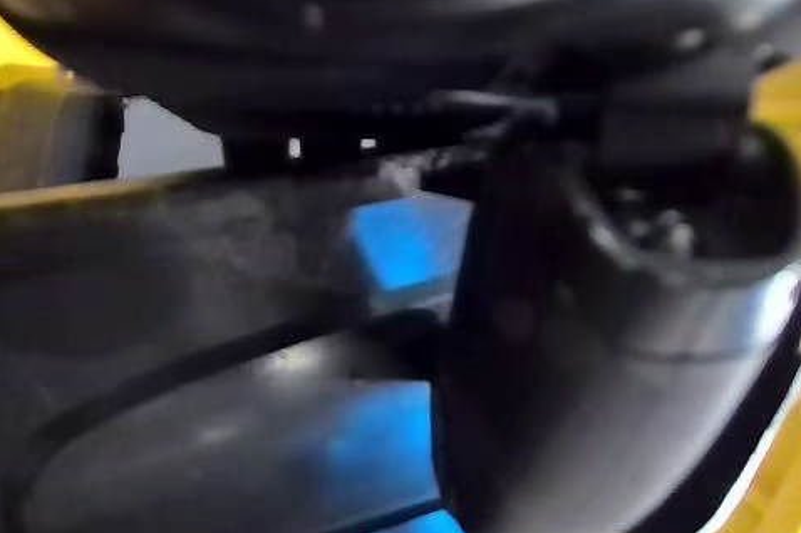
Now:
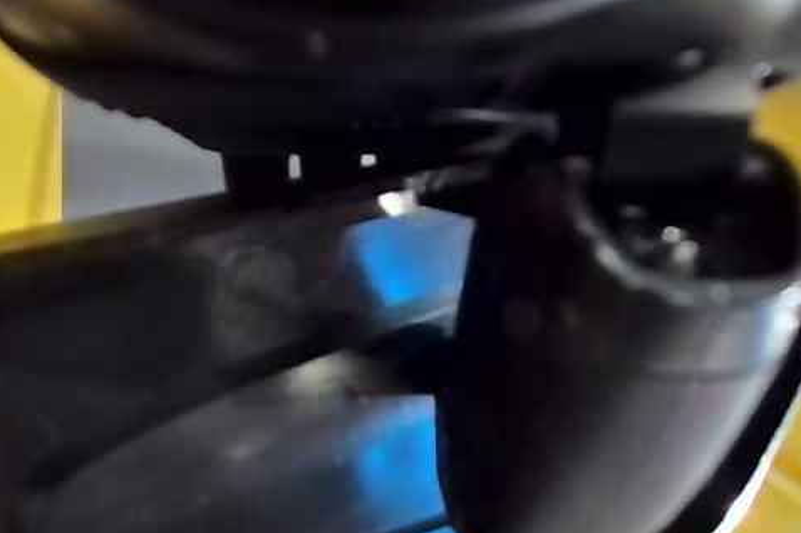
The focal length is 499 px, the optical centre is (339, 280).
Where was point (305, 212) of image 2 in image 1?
moved
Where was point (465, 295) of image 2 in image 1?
on the gripper
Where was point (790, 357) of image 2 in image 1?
on the gripper
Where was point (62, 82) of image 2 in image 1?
on the gripper
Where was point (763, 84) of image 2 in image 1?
on the gripper
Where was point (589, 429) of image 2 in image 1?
on the gripper
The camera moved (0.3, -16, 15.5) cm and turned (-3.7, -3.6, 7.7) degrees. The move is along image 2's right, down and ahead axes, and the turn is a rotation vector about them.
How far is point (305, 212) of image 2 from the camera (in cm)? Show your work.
Match in image 1: it moved, so can't triangulate
Depth by eye ≈ 7.8 cm
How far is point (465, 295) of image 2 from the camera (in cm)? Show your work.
Match in image 1: it moves with the camera, so can't triangulate
Depth by eye ≈ 6.7 cm
